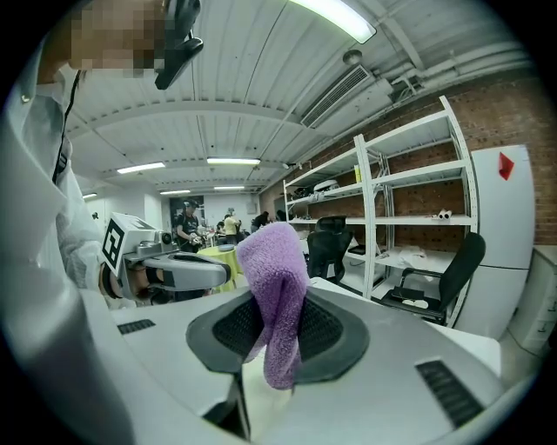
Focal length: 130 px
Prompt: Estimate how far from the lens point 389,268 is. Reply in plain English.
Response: Its depth is about 1.49 metres.

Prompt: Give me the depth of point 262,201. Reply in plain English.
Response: About 6.01 metres.

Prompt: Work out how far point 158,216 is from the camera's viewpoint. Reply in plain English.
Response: 4.22 metres or so.

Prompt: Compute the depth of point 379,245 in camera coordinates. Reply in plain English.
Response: It's roughly 1.69 metres from the lens.

